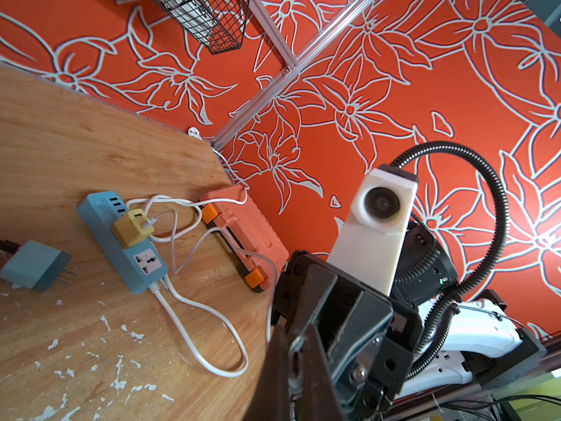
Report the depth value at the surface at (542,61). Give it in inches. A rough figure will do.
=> 21 in
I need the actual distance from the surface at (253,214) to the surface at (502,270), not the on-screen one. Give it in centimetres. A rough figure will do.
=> 67 cm
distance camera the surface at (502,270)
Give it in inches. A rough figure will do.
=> 23 in
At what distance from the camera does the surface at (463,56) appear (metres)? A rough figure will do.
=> 0.62 m
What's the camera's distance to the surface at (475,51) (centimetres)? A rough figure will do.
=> 61 cm
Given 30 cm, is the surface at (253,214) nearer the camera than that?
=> no
